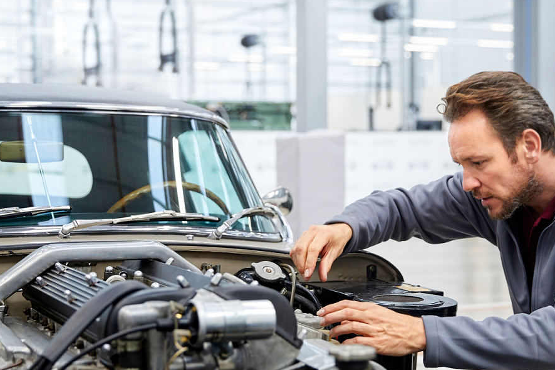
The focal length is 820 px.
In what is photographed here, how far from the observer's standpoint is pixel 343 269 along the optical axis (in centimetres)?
289

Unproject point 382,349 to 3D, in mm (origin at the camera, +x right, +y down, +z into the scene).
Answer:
(254, 398, 1985)

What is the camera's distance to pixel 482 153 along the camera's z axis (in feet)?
7.68

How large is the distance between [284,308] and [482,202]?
2.84 feet

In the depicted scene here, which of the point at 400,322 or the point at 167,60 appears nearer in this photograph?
the point at 400,322

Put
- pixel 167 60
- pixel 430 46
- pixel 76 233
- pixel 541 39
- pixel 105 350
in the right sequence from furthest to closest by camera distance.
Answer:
pixel 430 46 > pixel 167 60 > pixel 541 39 > pixel 76 233 > pixel 105 350

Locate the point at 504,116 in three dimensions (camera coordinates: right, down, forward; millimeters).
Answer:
(647, -196, 2316)

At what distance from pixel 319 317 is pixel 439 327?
44 cm

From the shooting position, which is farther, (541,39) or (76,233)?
(541,39)

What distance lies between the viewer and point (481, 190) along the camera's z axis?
239cm

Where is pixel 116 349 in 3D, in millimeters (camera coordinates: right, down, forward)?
(-360, 368, 1844)

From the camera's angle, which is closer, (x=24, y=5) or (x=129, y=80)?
(x=129, y=80)

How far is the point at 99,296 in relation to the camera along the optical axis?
1.85 meters

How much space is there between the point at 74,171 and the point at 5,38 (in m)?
20.5

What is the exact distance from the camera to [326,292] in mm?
2618

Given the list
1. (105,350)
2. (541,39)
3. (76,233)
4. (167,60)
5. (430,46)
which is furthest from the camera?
(430,46)

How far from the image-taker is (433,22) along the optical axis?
61.5ft

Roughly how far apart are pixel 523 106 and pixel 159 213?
1282mm

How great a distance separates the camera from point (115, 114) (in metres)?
3.16

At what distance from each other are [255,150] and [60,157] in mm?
8050

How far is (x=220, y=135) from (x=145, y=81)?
394 inches

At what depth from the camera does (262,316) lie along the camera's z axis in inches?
68.3

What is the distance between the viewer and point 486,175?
237 centimetres
